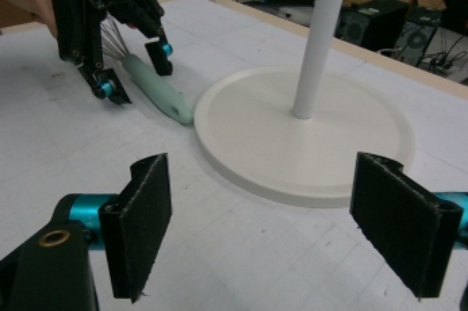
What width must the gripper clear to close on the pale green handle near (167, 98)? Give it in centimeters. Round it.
2 cm.
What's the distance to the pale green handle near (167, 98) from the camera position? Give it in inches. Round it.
12 in.
